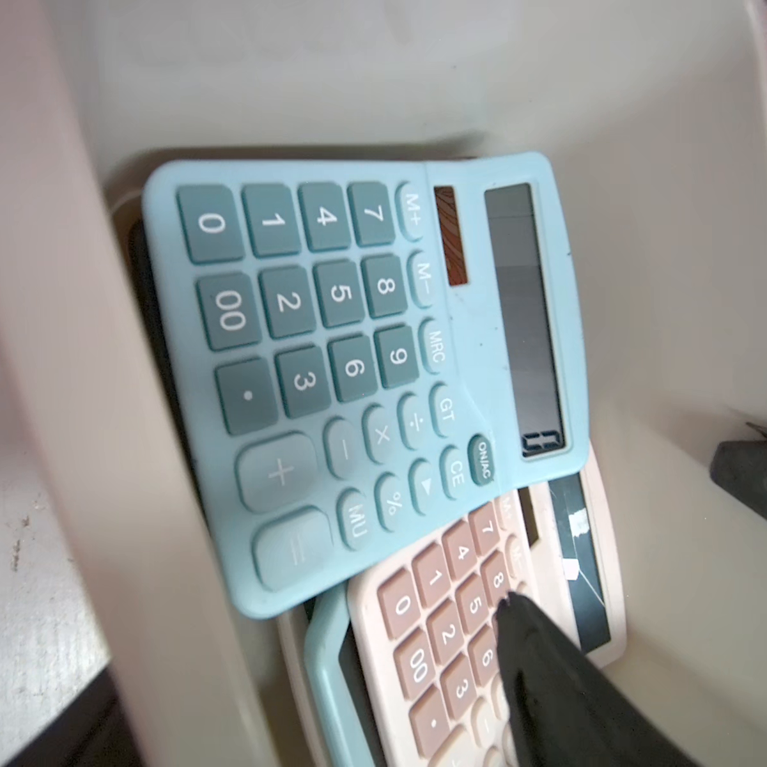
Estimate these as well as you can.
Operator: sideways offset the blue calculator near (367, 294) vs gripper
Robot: 7 mm right.
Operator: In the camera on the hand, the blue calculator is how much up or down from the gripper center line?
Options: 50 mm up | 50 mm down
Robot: 50 mm up
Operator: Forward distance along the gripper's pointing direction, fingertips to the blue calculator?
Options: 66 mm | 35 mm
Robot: 66 mm
